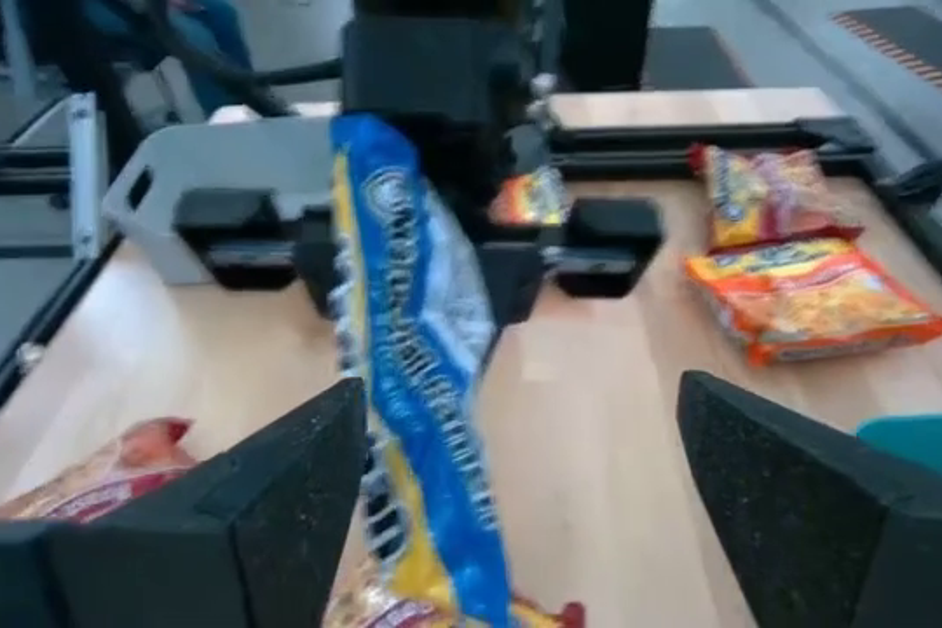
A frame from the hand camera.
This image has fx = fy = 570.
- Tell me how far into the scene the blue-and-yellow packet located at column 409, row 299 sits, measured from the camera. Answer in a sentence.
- The blue-and-yellow packet located at column 409, row 299 appears at a camera distance of 14.8 cm.
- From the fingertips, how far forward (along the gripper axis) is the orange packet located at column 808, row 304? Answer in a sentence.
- Moving straight along its axis, the tool tip reaches the level of the orange packet located at column 808, row 304 after 26.6 cm.
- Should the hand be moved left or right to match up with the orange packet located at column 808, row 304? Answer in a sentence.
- From the hand's current position, the orange packet located at column 808, row 304 is to the right.
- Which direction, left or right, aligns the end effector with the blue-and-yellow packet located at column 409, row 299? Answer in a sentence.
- Compared with the jaws, the blue-and-yellow packet located at column 409, row 299 is off to the left.
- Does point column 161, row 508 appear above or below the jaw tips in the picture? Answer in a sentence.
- In the picture, point column 161, row 508 is below the jaw tips.
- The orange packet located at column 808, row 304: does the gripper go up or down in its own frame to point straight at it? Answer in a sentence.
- To aim directly at the orange packet located at column 808, row 304, the end effector must shift, in its own frame, down.
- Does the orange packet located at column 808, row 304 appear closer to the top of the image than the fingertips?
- Yes.
